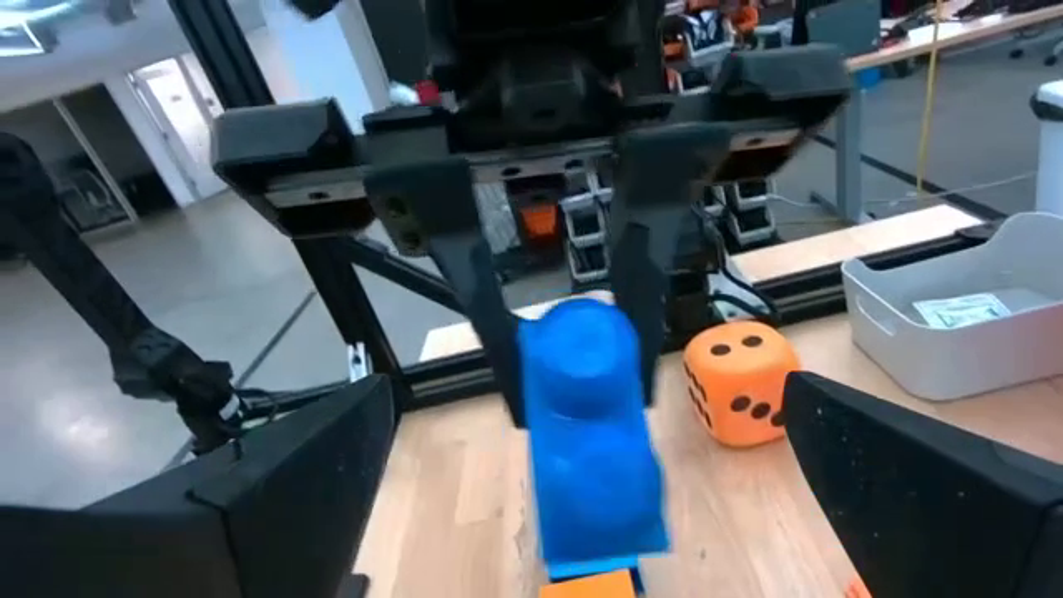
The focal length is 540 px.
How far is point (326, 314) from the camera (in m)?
3.000
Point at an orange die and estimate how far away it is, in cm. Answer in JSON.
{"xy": [734, 382], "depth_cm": 42.9}
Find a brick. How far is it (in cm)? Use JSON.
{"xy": [585, 436], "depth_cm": 12.6}
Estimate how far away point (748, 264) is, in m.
0.704
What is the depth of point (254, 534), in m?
0.063
